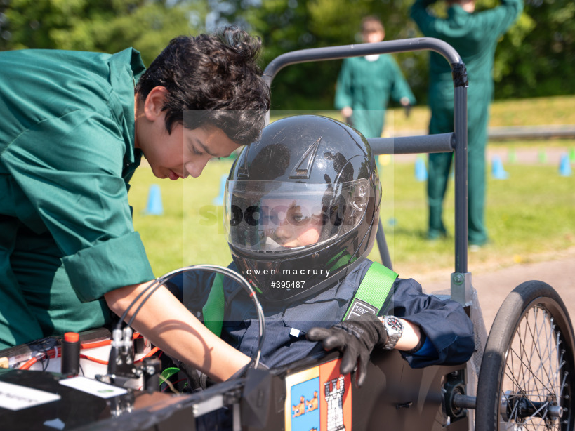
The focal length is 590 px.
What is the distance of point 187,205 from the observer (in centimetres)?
243

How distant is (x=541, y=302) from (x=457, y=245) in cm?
33

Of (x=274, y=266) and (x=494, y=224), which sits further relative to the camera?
(x=494, y=224)

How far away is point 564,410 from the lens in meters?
2.19

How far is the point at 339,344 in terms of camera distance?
55.0 inches

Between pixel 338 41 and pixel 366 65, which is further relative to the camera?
pixel 338 41

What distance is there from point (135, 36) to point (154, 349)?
2433 cm

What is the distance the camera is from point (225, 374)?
1.43 metres

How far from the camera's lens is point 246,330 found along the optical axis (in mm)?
1833

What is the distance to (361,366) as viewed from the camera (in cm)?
144

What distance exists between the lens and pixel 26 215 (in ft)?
5.29

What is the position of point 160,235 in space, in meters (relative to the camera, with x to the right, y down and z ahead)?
(-1.34, 0.21, 6.22)

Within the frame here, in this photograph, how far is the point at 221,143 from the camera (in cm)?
178

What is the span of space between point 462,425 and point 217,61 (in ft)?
4.76

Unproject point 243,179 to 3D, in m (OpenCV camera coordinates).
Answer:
(-0.15, -0.12, 1.97)

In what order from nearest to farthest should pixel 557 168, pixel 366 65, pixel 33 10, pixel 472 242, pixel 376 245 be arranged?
pixel 376 245, pixel 472 242, pixel 366 65, pixel 557 168, pixel 33 10

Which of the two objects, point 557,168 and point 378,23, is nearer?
point 378,23

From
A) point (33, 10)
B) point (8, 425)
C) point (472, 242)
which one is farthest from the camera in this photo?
point (33, 10)

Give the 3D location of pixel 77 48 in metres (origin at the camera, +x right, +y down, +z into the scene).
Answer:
(-7.70, -6.12, 21.59)

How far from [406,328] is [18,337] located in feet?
3.69

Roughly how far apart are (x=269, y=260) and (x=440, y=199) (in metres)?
4.07

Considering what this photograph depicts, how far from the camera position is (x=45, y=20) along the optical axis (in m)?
21.6

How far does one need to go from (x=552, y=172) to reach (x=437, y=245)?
7109 mm
